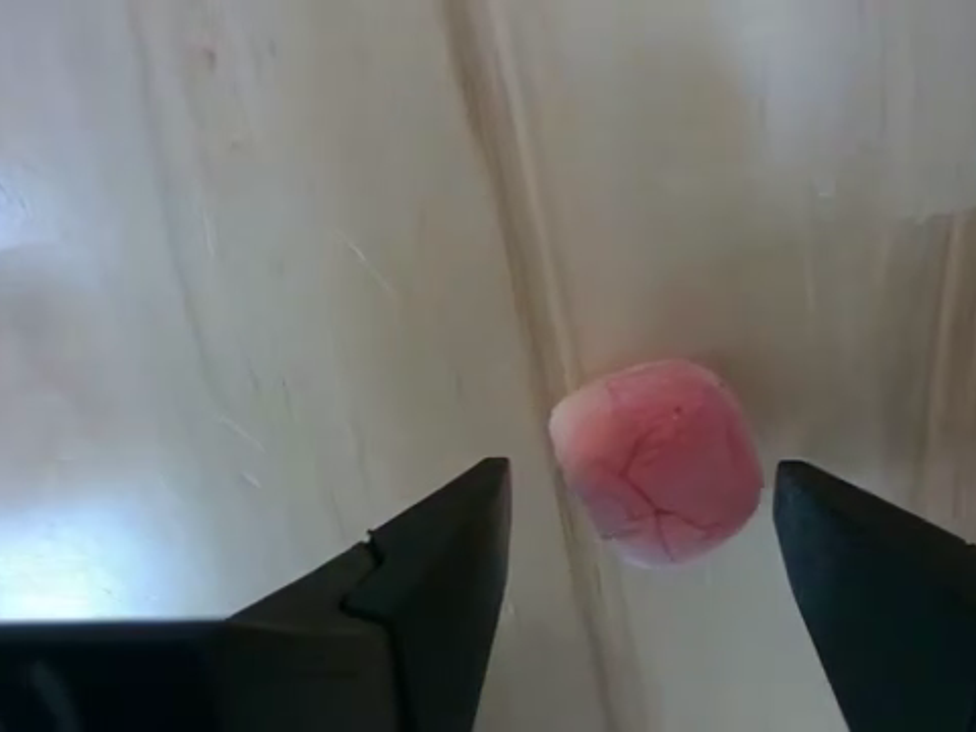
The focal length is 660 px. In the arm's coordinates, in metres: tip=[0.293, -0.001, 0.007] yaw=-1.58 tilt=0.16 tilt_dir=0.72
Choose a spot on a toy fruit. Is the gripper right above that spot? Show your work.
Toy fruit: at (655, 462)
Spot straight below the gripper: (646, 487)
Offset right in the picture ≈ 0.002 m
Offset up in the picture ≈ 0.011 m
Picture right, in the arm's axes = (cos(yaw), sin(yaw)) = (cos(-1.58), sin(-1.58)) = (-0.009, -1.000)
Picture up, in the arm's axes = (-sin(yaw), cos(yaw)) = (1.000, -0.009)
Move = offset right · picture right + offset up · picture up = 0.002 · (-0.009, -1.000) + 0.011 · (1.000, -0.009) = (0.011, -0.002) m
Goal = tip + move = (0.293, -0.001) + (0.011, -0.002) = (0.304, -0.003) m
Length of the move = √(0.011² + (-0.002)²) = 0.011 m
Lined up (within 0.02 m)? 0.011 < 0.02, so yes
